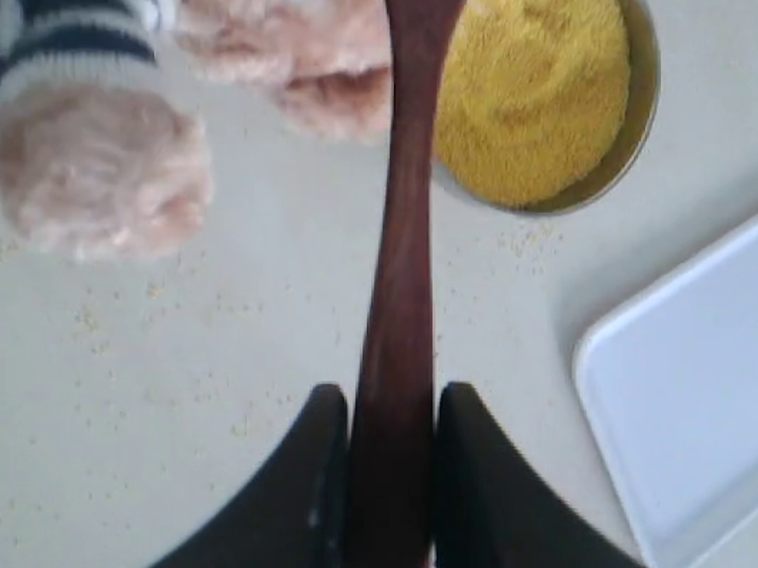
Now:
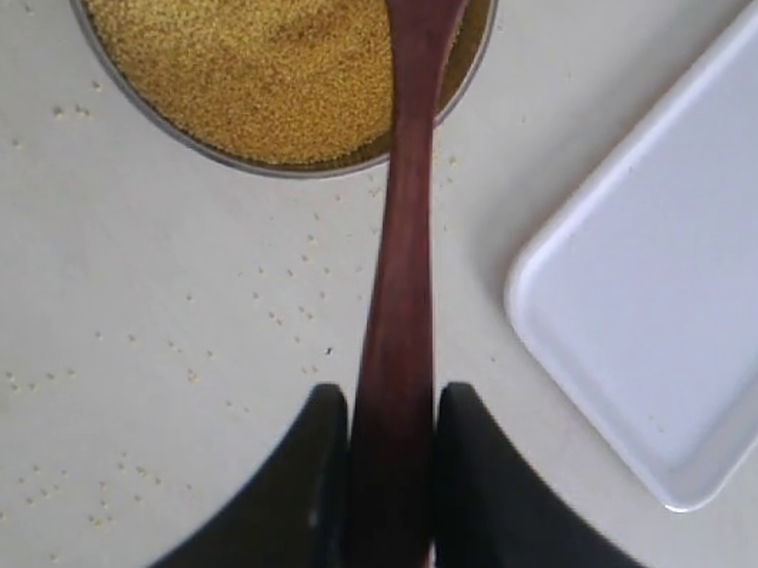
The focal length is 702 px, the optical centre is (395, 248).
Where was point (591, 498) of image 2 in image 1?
hidden
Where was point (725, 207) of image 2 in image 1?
[741, 341]
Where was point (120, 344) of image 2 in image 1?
[299, 300]
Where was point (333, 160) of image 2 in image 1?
[506, 207]
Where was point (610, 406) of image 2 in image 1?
[622, 473]
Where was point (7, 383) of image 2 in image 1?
[217, 303]
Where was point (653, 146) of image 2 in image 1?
[700, 275]
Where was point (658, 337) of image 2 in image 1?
[670, 429]
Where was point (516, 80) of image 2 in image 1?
[618, 195]
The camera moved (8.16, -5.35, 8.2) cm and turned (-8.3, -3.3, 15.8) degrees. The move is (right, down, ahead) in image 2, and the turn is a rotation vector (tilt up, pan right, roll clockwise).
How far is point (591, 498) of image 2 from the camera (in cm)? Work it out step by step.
In image 1: hidden, so can't triangulate
Depth ≈ 38.4 cm
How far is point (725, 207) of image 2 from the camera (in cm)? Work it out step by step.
In image 1: (741, 341)
Lens distortion: small
With the camera's turn undone = (741, 341) rotated by (8.3, 3.3, -15.8) degrees = (791, 135)
Shift in y = 135 - 207 = -72 px
Pixels from centre = 135 - 248 = -113 px
Depth = (focal length × move down - pixels from centre × move ahead) / shift = (702 × (-5.35) - (-113) × 8.2) / (-72) = (-3755.7 - (-926.6)) / (-72) = -2829.1 / (-72) = 39.3 cm
